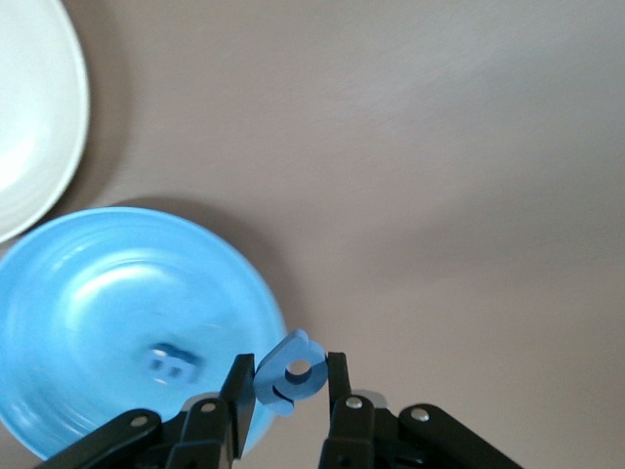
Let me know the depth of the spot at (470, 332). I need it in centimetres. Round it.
28 cm
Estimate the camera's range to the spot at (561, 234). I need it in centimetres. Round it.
26 cm
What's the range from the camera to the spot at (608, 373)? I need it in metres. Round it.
0.29 m
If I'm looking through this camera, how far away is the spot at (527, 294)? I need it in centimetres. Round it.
27 cm
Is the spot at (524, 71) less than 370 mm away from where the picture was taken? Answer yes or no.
yes
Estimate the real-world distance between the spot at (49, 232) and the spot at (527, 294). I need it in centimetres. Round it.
32 cm
